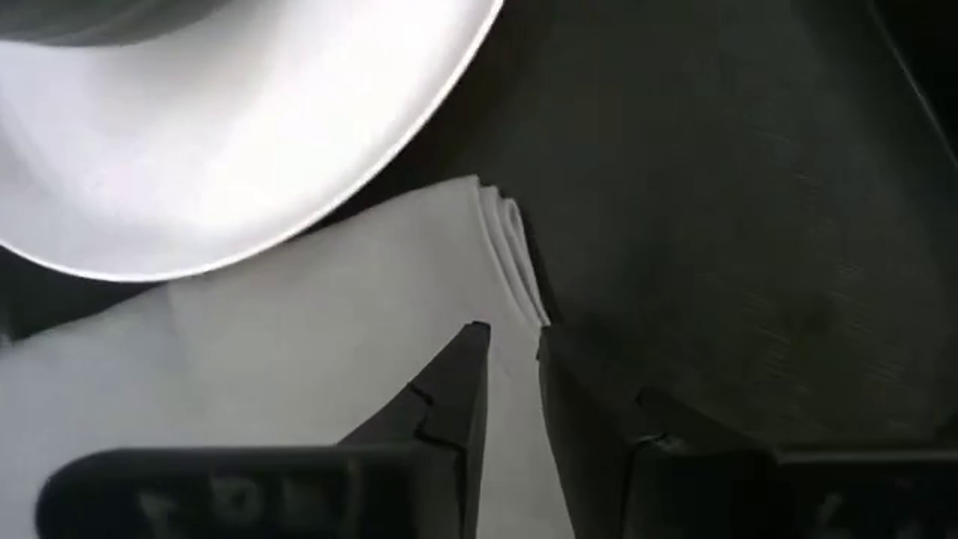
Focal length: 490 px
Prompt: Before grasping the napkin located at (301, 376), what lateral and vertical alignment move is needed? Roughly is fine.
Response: Shift it 6 centimetres left and 2 centimetres down.

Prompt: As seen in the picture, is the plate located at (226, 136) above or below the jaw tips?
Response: The plate located at (226, 136) appears above the jaw tips in the picture.

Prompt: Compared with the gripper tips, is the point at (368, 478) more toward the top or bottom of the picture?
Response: The point at (368, 478) is closer to the bottom edge than the gripper tips.

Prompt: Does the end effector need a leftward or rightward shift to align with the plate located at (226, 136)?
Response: That's left.

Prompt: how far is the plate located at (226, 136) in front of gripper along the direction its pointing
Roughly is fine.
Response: 7 centimetres along the approach axis.

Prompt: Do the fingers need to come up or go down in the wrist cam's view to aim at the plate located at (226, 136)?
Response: Shift up.

